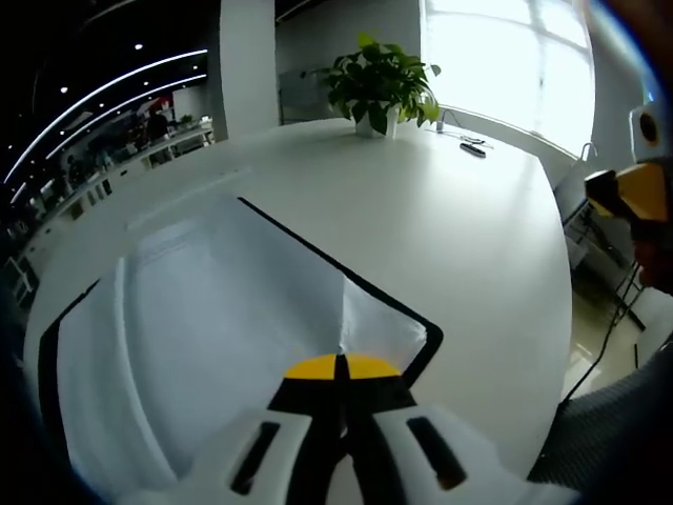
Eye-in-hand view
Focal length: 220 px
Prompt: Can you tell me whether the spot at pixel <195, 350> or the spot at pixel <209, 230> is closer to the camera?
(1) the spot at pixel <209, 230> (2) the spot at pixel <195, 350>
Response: (2)

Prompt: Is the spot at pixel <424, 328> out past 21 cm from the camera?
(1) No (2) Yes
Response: (1)

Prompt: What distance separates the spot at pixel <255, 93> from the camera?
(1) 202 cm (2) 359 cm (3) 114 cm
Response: (1)

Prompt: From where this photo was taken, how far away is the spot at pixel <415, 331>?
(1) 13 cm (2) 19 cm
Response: (1)

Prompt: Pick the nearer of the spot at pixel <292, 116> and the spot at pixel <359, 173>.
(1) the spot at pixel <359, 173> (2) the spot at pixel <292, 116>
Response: (1)

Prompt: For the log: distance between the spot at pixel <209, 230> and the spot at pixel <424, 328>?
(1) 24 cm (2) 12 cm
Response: (1)

